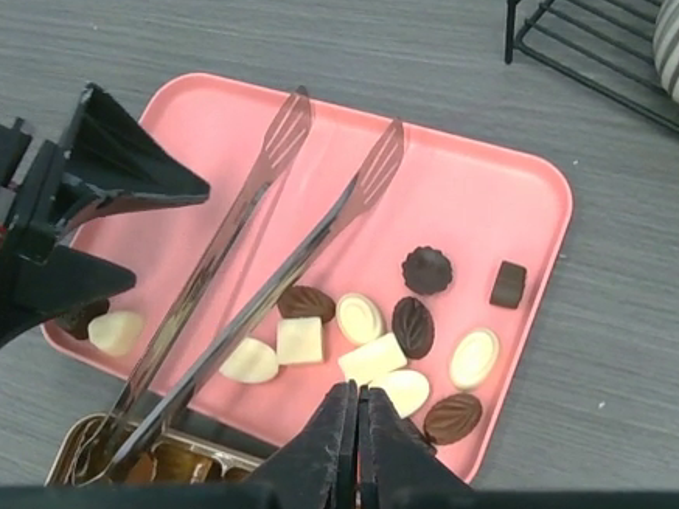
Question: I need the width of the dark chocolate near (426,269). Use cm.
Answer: roughly 2.8 cm

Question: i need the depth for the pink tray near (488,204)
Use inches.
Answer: roughly 14.9 in

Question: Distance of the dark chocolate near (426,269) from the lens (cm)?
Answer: roughly 35.2 cm

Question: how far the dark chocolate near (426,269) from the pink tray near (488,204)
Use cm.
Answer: roughly 6.5 cm

